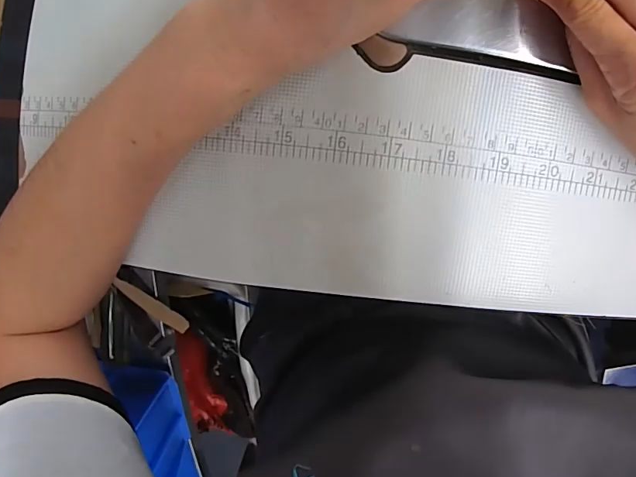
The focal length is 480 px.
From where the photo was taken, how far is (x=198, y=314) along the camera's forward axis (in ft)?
3.147

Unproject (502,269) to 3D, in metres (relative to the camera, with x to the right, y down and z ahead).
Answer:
(0.091, 0.016, 0.225)

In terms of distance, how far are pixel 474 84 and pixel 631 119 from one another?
73 mm

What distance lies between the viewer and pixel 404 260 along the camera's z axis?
0.230 metres

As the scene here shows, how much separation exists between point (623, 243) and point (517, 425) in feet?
0.368

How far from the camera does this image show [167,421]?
0.570m

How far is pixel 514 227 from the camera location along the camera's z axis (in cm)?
21.7

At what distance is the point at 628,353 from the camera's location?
3.369ft

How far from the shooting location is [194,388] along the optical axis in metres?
0.952

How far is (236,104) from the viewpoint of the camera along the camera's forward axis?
0.185 m

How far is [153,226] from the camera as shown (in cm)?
24.4

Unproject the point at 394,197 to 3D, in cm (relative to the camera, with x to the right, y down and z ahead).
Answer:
(3.6, -1.9, 22.1)

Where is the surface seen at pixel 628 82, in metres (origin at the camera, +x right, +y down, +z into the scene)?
(0.108, -0.058, 0.138)

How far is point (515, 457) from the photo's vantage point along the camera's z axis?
17.6 centimetres
